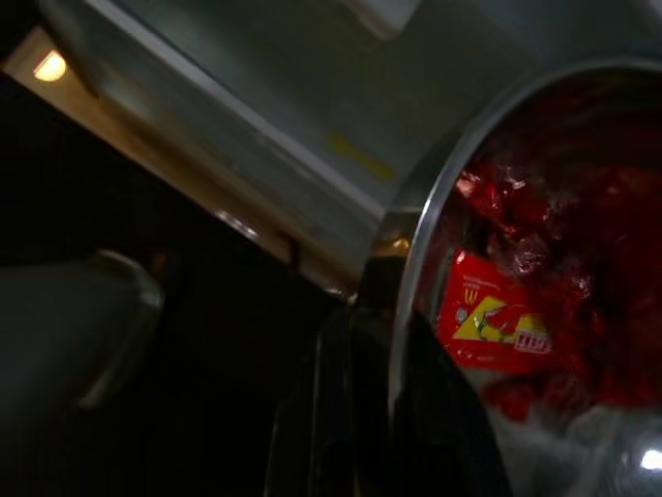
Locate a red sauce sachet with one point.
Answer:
[491, 316]

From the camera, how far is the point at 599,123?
14.3cm

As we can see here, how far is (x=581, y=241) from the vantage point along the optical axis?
168 mm

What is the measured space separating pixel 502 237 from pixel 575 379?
74 mm

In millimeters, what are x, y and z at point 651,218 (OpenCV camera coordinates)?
(118, -9, 154)

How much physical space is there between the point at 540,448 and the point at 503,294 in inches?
2.40

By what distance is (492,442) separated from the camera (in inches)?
2.71

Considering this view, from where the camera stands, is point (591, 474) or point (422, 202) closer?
point (422, 202)

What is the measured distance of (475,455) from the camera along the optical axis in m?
0.07

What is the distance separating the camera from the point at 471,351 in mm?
145

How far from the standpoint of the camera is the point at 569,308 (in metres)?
0.17

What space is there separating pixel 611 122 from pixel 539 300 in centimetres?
6.8

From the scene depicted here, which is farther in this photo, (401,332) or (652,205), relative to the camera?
(652,205)

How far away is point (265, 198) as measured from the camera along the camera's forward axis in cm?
55.5

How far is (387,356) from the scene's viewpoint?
0.263 ft

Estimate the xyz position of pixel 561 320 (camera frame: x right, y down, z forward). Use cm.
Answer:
(9.1, 3.1, 16.6)

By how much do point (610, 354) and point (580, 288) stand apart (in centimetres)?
3.1

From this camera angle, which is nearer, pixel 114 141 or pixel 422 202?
pixel 422 202
